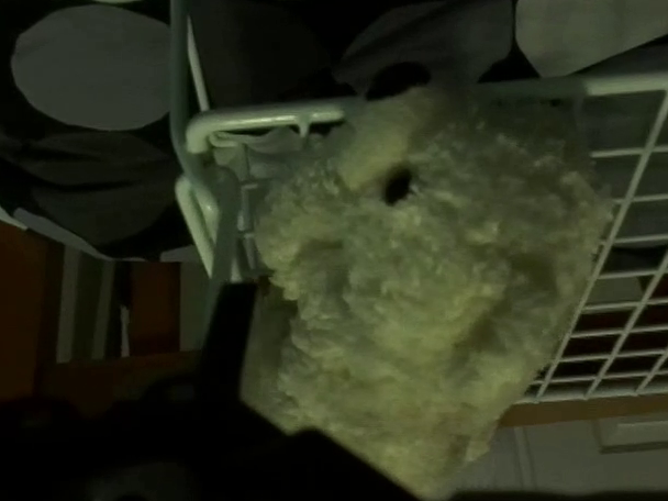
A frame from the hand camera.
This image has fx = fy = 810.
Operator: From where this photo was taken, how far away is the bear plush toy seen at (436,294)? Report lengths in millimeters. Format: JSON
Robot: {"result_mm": 177}
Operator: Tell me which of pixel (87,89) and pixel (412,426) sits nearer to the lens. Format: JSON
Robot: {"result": "pixel (412,426)"}
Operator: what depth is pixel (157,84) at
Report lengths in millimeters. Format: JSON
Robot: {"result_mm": 447}
